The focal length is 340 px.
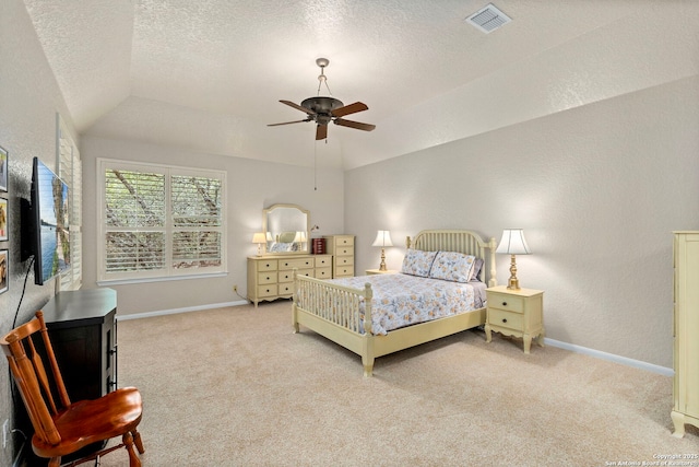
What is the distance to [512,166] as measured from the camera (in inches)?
167

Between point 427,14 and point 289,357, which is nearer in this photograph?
point 427,14

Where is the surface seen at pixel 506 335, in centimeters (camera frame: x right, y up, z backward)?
(179, -116, -385)

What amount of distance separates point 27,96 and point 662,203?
5.00 m

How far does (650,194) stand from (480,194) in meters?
1.80

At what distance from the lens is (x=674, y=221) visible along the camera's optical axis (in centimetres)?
302

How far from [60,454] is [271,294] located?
14.9ft

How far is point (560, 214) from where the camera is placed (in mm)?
3785

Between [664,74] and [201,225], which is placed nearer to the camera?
[664,74]

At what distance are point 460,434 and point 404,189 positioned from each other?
13.6ft

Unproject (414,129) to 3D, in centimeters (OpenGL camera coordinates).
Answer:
(100, 159, -516)

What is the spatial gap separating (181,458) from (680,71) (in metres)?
4.83

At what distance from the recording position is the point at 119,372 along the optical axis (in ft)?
10.5

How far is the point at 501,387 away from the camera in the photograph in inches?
112

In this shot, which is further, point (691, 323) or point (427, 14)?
point (427, 14)

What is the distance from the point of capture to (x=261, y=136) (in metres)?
5.70

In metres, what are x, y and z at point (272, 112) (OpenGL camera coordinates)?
(-1.13, 1.78, -4.95)

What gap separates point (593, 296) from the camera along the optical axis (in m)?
3.54

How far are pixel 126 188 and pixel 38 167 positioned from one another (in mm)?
3347

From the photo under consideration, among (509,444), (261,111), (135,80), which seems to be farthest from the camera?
(261,111)

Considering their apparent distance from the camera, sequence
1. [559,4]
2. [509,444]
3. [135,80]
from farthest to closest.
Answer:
1. [135,80]
2. [559,4]
3. [509,444]

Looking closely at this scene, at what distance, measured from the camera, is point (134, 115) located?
461 cm

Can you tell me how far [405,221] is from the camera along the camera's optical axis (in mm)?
5797
